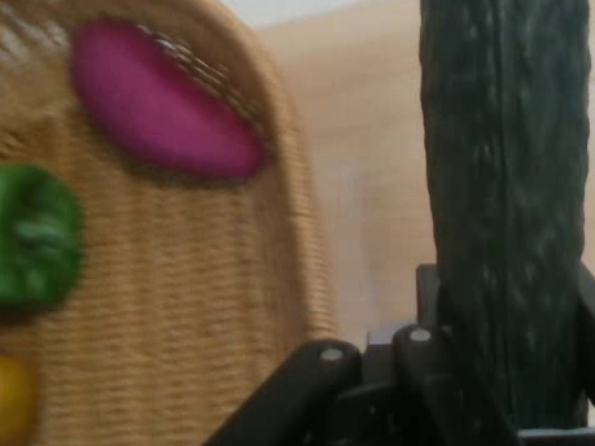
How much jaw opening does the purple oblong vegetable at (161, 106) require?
about 4.7 centimeters

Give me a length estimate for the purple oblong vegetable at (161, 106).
about 10.6 centimeters

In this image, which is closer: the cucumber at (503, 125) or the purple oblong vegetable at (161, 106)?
the cucumber

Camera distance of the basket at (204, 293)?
about 37.5 centimeters

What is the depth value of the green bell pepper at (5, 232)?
about 34.2 centimeters

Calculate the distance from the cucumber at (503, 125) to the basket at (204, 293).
about 26.4 centimeters

